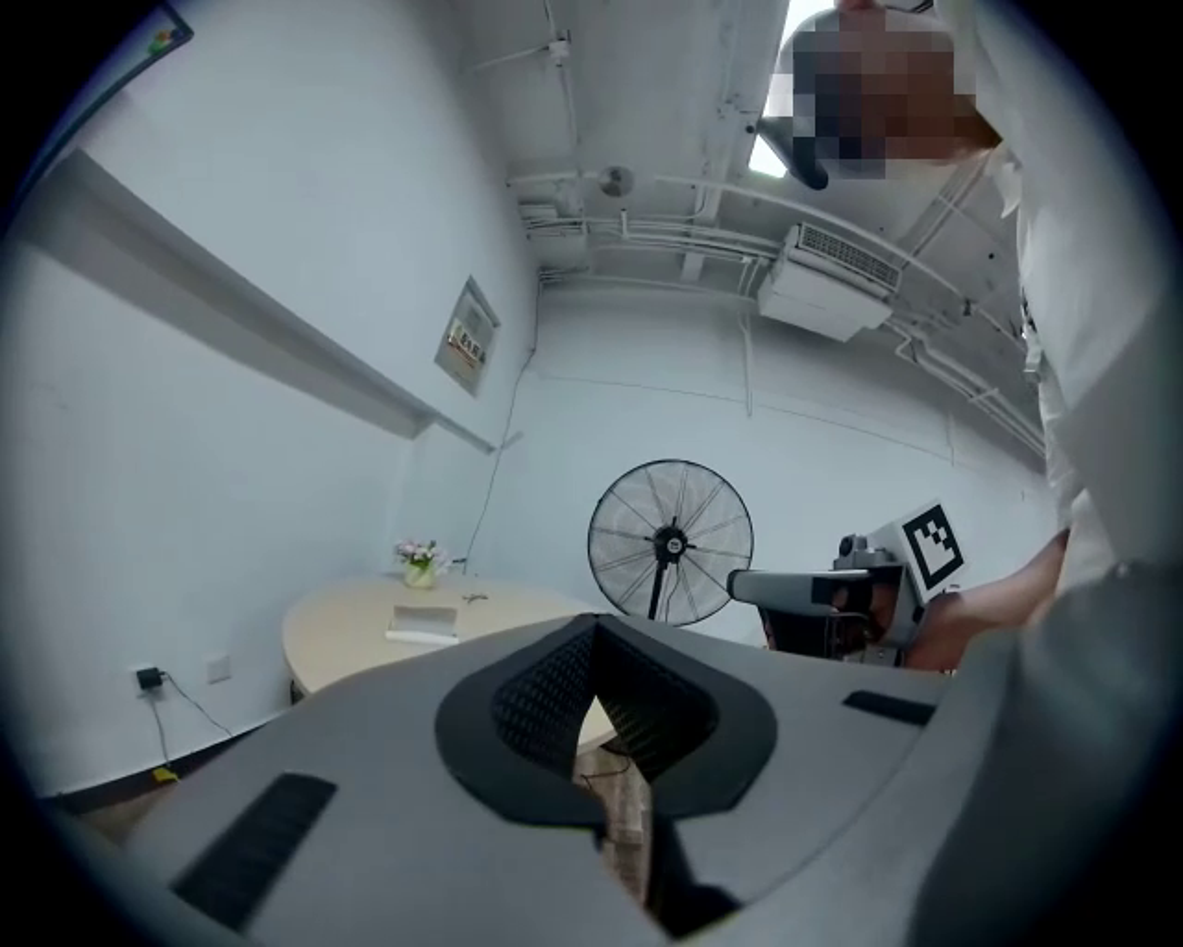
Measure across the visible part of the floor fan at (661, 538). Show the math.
Physical size ≈ 76.8 cm
Opposite edges: (590, 522), (749, 558)
Size in pixels = √((749 − 590)² + (558 − 522)²) = 163 px
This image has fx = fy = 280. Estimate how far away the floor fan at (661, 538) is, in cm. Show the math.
Depth = focal length × physical size / size in pixels = 280 × 76.8 / 163 = 131.9 cm
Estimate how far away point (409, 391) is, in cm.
103.6
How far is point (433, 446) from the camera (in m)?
1.341
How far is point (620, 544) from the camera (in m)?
1.316
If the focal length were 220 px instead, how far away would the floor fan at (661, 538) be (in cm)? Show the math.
Depth = focal length × physical size / size in pixels = 220 × 76.8 / 163 = 103.7 cm
